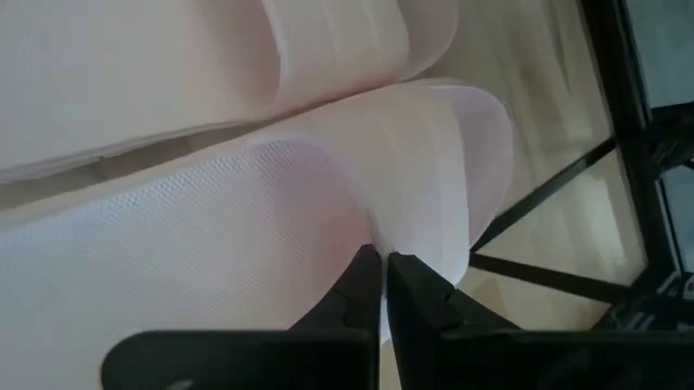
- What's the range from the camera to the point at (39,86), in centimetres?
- Its depth is about 12.5 centimetres.
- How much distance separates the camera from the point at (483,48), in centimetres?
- Looks like 24.1 centimetres.
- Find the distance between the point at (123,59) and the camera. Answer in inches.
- 5.3 inches.
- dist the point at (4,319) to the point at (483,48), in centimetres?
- approx 28.0 centimetres
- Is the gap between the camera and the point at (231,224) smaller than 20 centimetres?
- yes
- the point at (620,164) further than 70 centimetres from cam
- no
